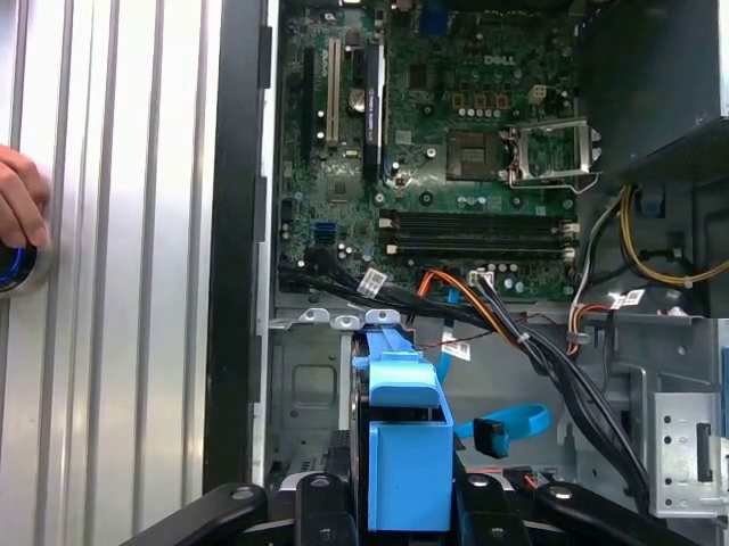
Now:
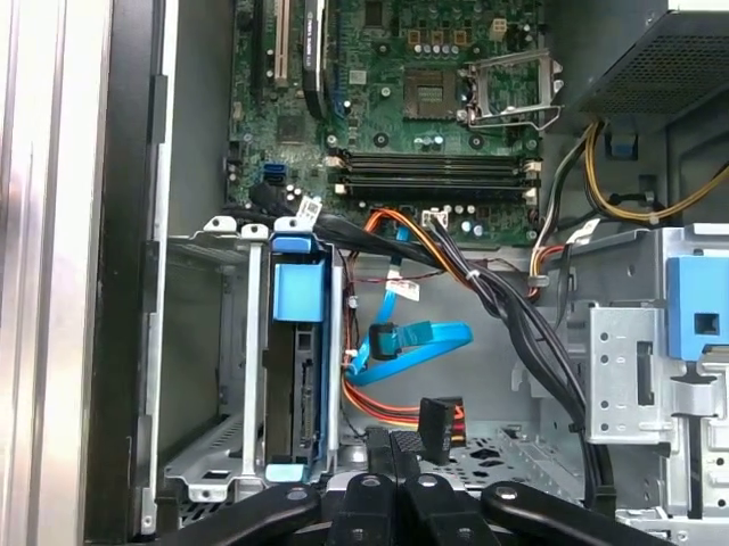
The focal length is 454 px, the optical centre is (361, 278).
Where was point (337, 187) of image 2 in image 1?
[389, 247]
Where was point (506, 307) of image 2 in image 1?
[556, 370]
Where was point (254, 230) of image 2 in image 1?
[346, 321]
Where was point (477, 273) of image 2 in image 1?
[527, 336]
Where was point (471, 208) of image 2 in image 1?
[513, 267]
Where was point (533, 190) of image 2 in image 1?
[573, 251]
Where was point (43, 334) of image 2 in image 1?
[95, 384]
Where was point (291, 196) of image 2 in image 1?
[342, 254]
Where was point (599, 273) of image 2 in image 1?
[646, 343]
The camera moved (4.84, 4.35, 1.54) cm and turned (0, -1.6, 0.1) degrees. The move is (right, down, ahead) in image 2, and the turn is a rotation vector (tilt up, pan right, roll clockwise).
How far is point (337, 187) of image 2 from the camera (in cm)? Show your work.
In image 1: (389, 247)
Lens distortion: small
With the camera's turn undone = (389, 247) rotated by (0, 1.6, -0.1) degrees = (402, 247)
Disparity in x = 402 - 337 = 65 px
Pixels from centre = 402 - 361 = 41 px
Depth = (focal length * move right - pixels from centre * move ahead) / disparity = (454 * 4.84 - 41 * 1.54) / 65 = (2197.36 - 63.14) / 65 = 2134.22 / 65 = 32.8 cm
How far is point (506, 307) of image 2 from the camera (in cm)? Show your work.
In image 1: (556, 370)
Lens distortion: small
With the camera's turn undone = (556, 370) rotated by (0, 1.6, -0.1) degrees = (571, 371)
Disparity in x = 571 - 506 = 65 px
Pixels from centre = 571 - 361 = 210 px
Depth = (focal length * move right - pixels from centre * move ahead) / disparity = (454 * 4.84 - 210 * 1.54) / 65 = (2197.36 - 323.4) / 65 = 1873.96 / 65 = 28.8 cm
